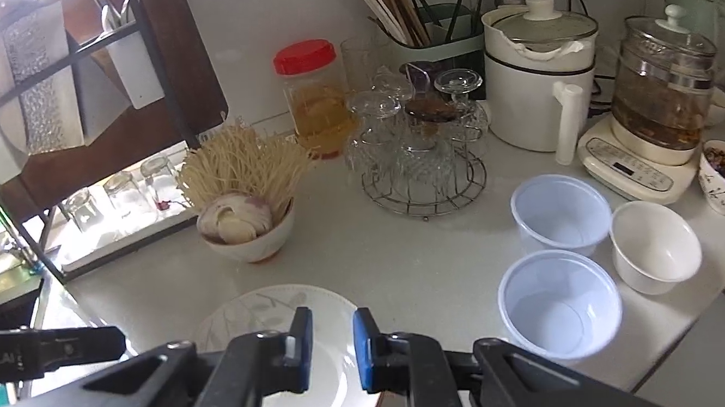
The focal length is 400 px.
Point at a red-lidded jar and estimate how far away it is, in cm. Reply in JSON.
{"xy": [309, 69], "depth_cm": 54.7}
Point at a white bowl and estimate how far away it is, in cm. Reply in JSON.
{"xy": [656, 248], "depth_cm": 35.4}
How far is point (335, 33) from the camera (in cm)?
60.9
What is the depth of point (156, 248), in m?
0.543
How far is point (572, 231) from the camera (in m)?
0.415
